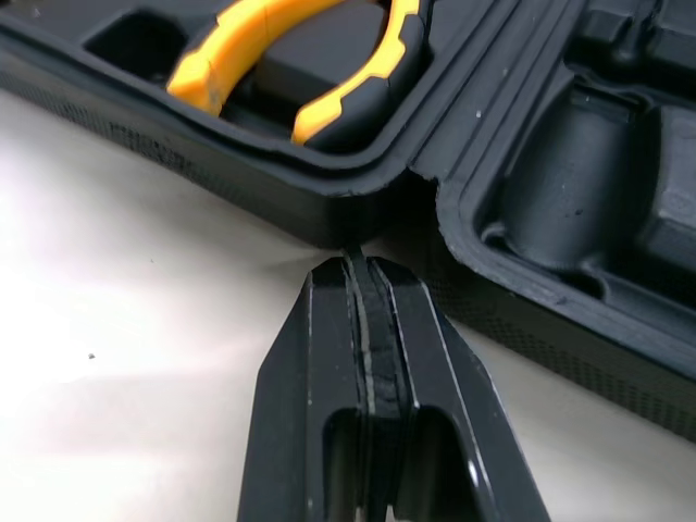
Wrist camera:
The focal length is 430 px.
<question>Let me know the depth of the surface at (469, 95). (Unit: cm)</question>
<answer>10.2 centimetres</answer>
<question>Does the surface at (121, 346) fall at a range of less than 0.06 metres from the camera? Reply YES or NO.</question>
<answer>NO</answer>
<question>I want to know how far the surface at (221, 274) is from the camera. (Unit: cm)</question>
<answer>10.6 centimetres</answer>
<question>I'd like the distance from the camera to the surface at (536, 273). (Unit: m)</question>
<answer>0.073 metres</answer>
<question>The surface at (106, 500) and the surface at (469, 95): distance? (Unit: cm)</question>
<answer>11.8 centimetres</answer>
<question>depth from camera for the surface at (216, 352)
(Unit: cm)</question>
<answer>9.7 centimetres</answer>
